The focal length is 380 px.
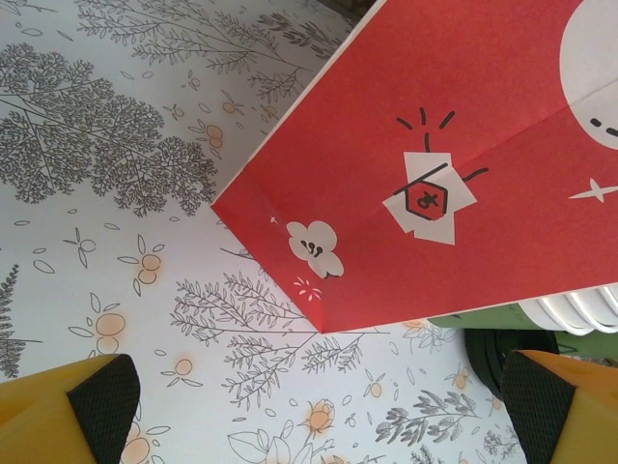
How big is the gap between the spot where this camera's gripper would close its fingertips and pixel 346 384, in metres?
0.17

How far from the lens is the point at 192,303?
21.1 cm

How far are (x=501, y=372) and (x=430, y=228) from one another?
0.20 m

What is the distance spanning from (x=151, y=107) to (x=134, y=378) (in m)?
0.19

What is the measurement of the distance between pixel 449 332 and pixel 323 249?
182mm

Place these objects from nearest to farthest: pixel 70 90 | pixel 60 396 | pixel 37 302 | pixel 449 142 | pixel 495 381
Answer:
1. pixel 60 396
2. pixel 449 142
3. pixel 37 302
4. pixel 70 90
5. pixel 495 381

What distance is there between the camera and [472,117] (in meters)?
0.11

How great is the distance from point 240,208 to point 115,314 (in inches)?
3.33

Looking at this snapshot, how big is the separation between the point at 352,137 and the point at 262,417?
0.16 meters

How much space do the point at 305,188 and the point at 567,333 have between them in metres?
0.29

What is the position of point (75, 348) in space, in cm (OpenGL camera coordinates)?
(-11.2, -5.5, -17.6)

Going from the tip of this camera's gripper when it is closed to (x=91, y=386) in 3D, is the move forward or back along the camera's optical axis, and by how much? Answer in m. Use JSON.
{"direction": "back", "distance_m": 0.017}

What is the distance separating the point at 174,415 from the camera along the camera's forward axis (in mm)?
190

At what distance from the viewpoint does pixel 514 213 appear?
0.12 meters

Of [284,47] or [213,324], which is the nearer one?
[213,324]

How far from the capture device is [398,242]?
15.7 cm

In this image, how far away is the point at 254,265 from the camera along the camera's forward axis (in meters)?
0.24

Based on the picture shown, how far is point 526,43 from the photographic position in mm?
93

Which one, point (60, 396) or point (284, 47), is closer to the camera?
point (60, 396)

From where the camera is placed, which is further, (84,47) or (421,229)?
(84,47)

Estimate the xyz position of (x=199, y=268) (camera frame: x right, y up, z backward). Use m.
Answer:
(-0.066, -0.021, -0.219)

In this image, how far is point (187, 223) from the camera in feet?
0.73

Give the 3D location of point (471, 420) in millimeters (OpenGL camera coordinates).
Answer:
(128, -150, -299)

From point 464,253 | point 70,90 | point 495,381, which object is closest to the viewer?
point 464,253

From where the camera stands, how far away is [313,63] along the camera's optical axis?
1.050 feet

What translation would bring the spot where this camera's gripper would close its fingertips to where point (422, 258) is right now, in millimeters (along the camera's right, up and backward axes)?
(43, 24, -60)

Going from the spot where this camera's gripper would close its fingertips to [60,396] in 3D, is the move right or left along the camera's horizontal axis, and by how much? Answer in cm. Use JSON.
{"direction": "left", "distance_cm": 4.9}
